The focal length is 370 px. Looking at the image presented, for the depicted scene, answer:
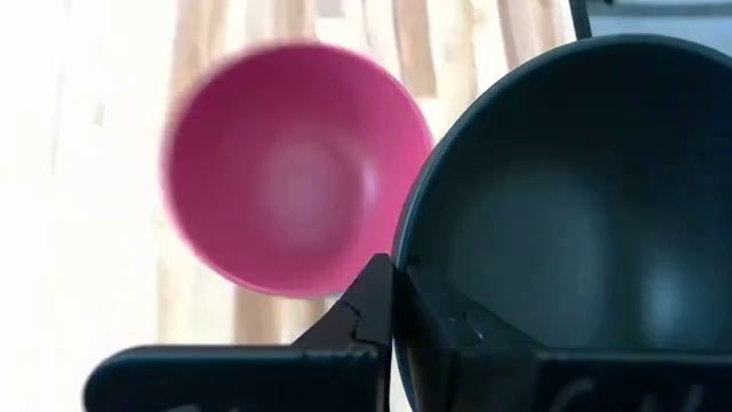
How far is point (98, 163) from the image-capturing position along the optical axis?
0.38 m

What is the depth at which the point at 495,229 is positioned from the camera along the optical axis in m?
0.14

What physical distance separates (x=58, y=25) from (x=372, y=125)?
40.0 centimetres

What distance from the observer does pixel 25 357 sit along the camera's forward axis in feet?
1.09

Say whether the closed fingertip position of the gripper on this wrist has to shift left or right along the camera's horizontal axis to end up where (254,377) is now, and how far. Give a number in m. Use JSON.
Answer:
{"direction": "left", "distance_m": 0.021}

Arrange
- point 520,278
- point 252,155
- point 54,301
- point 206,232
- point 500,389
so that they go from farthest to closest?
point 54,301
point 252,155
point 206,232
point 520,278
point 500,389

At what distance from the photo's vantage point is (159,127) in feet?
1.27

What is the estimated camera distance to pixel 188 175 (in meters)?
0.21

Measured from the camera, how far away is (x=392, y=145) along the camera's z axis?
255 millimetres

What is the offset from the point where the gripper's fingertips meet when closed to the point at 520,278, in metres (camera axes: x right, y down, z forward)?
(0.049, 0.008, 0.033)

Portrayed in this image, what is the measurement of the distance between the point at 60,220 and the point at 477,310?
0.43 m

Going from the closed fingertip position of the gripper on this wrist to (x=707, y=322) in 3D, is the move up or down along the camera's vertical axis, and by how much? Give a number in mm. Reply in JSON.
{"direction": "down", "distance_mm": 24}

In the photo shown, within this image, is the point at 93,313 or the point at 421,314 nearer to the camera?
the point at 421,314

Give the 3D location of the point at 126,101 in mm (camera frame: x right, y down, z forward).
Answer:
(-258, -115, 392)

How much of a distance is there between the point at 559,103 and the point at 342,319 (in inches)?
4.26

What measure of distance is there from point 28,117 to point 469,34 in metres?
0.49

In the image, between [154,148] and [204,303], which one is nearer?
[204,303]

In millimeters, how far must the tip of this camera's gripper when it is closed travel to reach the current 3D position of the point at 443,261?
28

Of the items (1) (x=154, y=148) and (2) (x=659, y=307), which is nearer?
(2) (x=659, y=307)

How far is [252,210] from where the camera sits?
24.7 cm

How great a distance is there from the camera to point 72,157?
374 millimetres

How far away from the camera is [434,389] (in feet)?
0.22

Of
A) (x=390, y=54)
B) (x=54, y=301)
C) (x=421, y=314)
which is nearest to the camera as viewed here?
(x=421, y=314)

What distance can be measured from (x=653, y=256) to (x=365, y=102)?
17.8 centimetres

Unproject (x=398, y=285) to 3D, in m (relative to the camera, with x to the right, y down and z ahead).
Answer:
(0.007, 0.019, 0.091)

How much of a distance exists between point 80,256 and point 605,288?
1.399ft

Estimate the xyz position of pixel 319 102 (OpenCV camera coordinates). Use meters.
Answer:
(-0.033, -0.072, 0.249)
